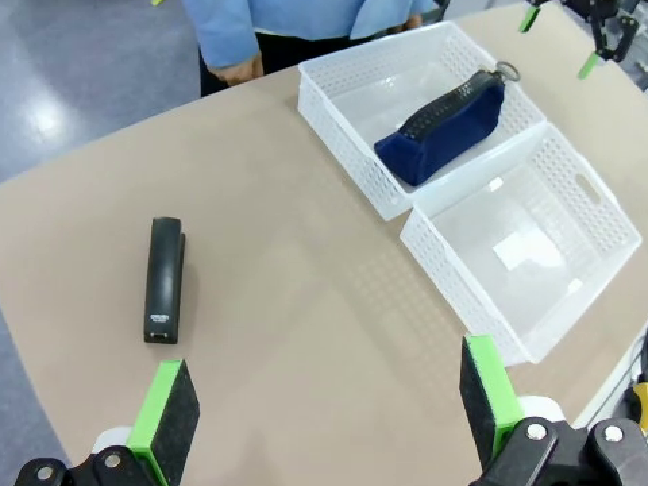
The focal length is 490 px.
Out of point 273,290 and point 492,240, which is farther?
point 492,240

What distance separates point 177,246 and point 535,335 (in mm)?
405

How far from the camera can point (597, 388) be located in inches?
21.40

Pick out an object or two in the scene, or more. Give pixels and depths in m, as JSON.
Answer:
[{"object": "table", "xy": [301, 348], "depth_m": 0.484}]

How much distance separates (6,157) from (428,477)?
65.86 inches

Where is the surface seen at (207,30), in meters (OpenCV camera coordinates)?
(-0.155, -0.288, 0.607)

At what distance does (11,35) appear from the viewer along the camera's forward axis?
5.588 ft

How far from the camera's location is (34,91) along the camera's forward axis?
1606 millimetres

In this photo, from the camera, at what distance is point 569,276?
607 millimetres

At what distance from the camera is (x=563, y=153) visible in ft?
2.048

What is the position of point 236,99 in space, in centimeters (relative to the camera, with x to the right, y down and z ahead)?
(-11.1, -18.5, 60.5)

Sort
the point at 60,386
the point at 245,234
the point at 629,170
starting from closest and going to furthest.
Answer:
the point at 60,386
the point at 245,234
the point at 629,170

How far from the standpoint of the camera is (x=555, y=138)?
62.6 centimetres

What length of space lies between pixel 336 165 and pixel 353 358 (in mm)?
237

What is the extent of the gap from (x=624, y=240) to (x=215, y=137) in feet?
1.848

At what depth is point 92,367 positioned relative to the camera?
42.3cm

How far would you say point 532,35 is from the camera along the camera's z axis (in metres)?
0.862

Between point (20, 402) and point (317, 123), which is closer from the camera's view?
point (317, 123)
